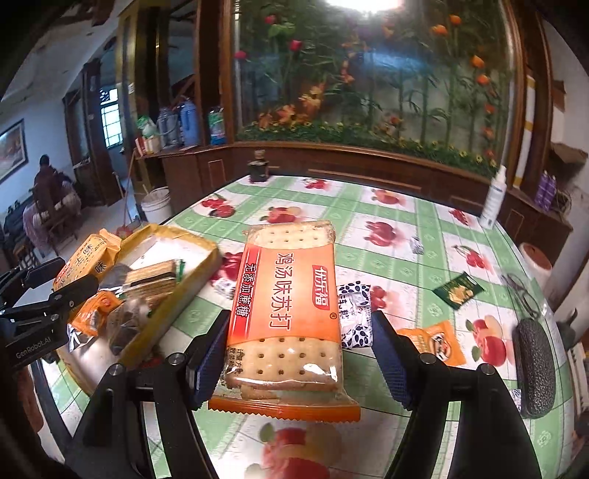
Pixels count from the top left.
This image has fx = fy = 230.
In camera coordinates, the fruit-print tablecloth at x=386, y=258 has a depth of 35.3 cm.
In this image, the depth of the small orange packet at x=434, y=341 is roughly 21.4 cm.
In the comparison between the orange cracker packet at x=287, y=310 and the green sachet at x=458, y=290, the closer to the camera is the orange cracker packet.
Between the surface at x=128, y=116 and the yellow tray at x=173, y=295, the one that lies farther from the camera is the surface at x=128, y=116.
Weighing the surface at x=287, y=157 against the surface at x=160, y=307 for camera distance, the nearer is the surface at x=160, y=307.
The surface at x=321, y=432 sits 15.6 cm from the camera.
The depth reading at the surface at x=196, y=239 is 34.4 cm.
